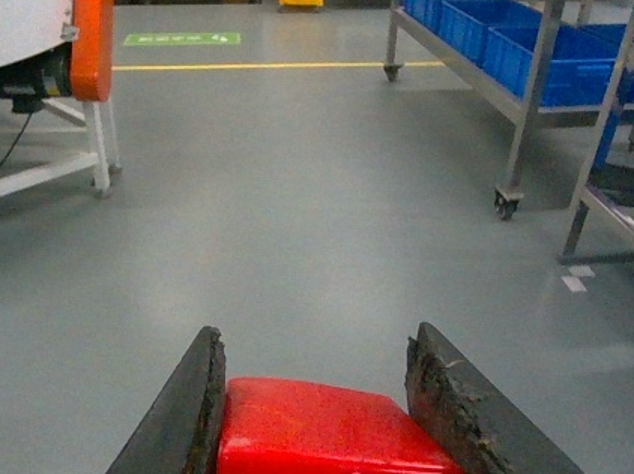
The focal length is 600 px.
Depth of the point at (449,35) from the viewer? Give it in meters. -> 2.589 meters
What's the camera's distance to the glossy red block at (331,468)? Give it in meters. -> 0.078 meters
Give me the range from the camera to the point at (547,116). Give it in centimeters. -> 197.6 centimeters
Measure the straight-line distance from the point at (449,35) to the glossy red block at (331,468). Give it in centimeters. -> 272.2 centimeters
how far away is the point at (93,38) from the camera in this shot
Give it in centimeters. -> 174.9 centimeters
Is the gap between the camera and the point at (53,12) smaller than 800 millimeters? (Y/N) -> N
